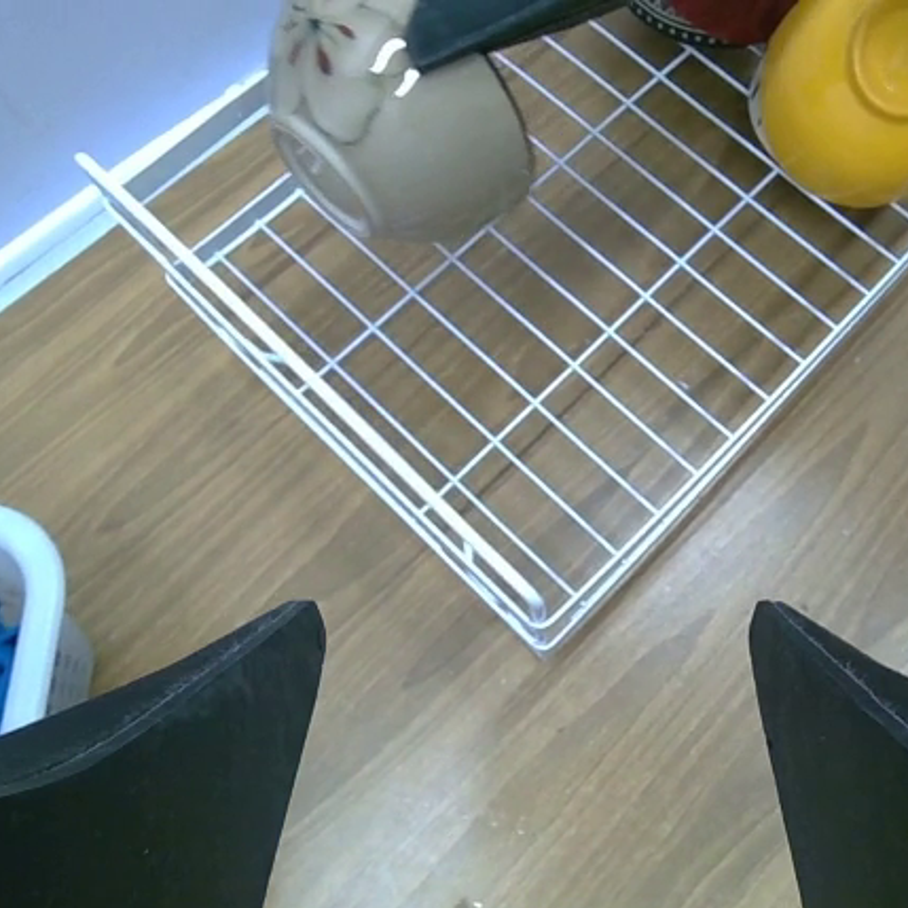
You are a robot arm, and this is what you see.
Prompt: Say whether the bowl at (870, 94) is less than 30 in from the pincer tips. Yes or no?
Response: Yes.

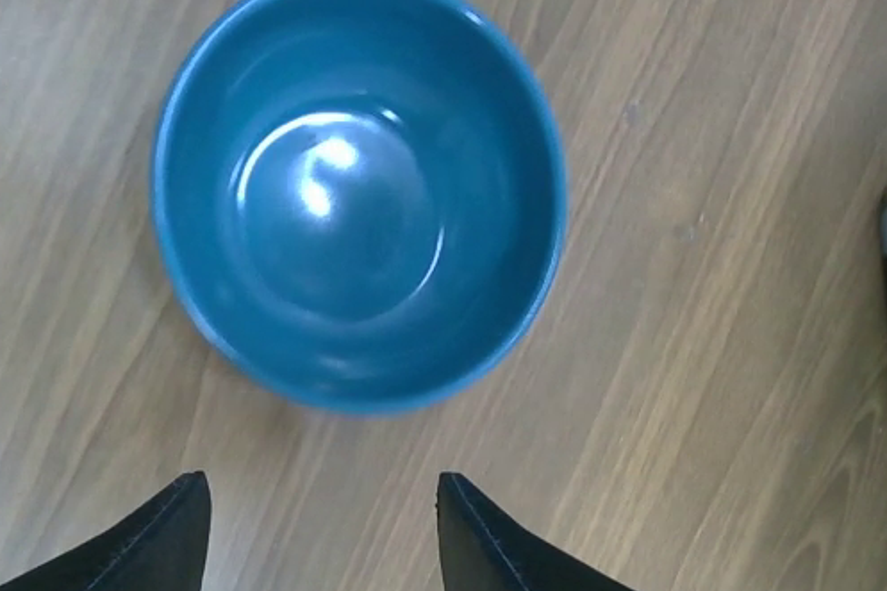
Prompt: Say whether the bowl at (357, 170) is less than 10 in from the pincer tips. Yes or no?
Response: Yes.

